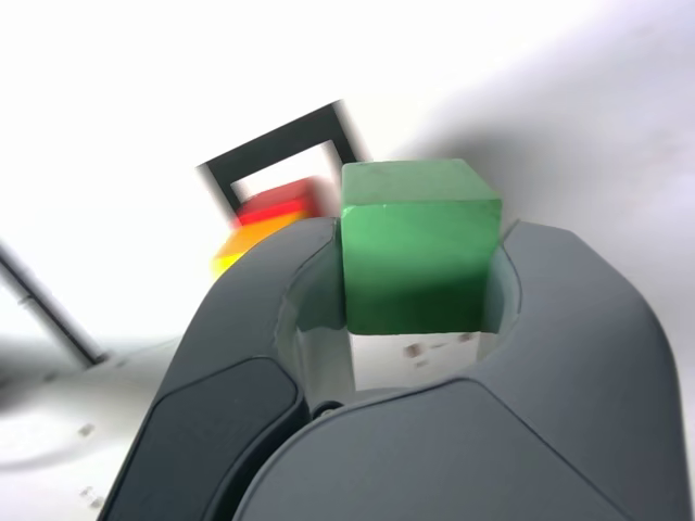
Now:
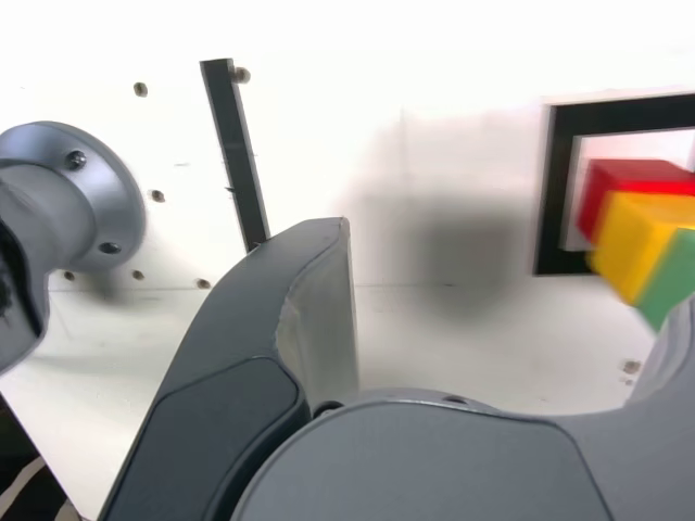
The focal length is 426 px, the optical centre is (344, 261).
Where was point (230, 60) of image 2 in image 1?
out of view
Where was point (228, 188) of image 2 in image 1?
[20, 302]
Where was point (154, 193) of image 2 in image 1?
out of view
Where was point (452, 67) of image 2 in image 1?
[108, 165]
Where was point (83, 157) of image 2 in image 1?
out of view
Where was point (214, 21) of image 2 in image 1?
out of view
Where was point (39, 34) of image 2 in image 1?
out of view
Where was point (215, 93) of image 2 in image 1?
out of view
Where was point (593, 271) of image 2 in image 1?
hidden
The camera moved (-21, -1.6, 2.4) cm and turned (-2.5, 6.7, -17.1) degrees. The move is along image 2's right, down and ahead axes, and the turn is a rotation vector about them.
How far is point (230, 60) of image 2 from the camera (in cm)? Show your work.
Match in image 1: out of view, so can't triangulate
Depth by eye ≈ 23.4 cm
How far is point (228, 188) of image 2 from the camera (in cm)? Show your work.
Match in image 1: (20, 302)
Lens distortion: small
Corrected for the turn = (20, 302) rotated by (2.5, -6.7, 17.1) degrees = (-61, 172)
Disparity in x = -61 - 228 = -289 px
Pixels from centre = -61 - 344 = -405 px
Depth = (focal length · move right - pixels from centre · move ahead) / disparity = (426 · (-21) - (-405) · 2.4) / (-289) = (-8946 - (-972)) / (-289) = -7974 / (-289) = 27.6 cm
